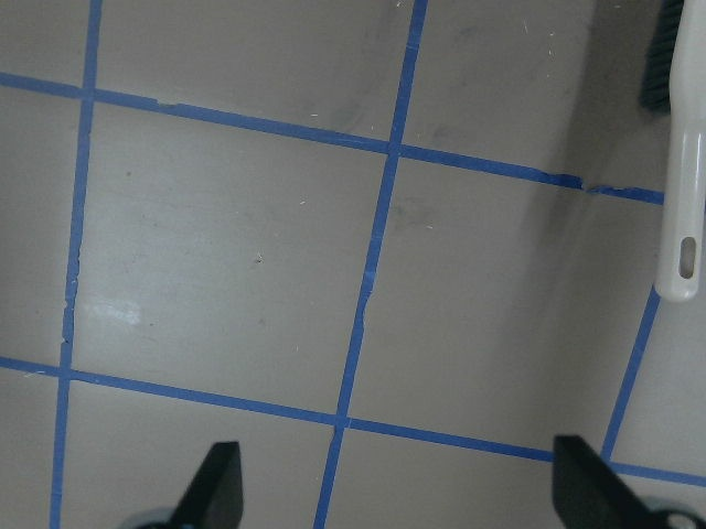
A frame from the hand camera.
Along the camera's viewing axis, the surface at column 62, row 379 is 45.1 centimeters out.
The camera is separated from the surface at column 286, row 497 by 47.2 centimeters.
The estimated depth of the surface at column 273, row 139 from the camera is 40.6 centimeters.
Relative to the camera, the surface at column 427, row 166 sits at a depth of 40.9 centimeters.
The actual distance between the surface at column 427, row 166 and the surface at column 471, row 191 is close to 4.1 centimeters.
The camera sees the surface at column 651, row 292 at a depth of 42.7 centimeters.
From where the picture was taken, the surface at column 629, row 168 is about 40.7 centimeters away.
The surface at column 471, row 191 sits 41.2 centimeters from the camera.
